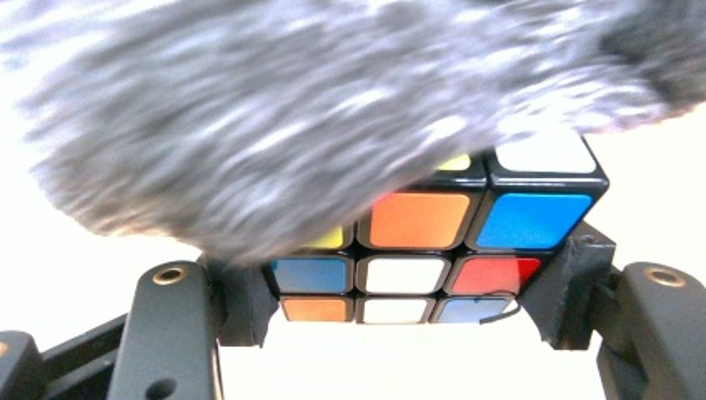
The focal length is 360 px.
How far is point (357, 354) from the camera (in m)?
0.142
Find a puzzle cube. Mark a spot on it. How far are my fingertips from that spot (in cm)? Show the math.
Where the fingertips would meet: at (383, 224), depth ≈ 11.4 cm
Puzzle cube: at (442, 242), depth ≈ 7.6 cm
Forward = object depth - fingertip depth = 7.6 - 11.4 = -3.8 cm
Right of the fingertips ≈ 0.9 cm
Down from the fingertips ≈ 0.2 cm
Distance = sqrt(forward^2 + right^2 + down^2) = sqrt((-3.8)^2 + 0.9^2 + 0.2^2) = 3.9 cm
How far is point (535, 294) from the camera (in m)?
0.086
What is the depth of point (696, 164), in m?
0.179
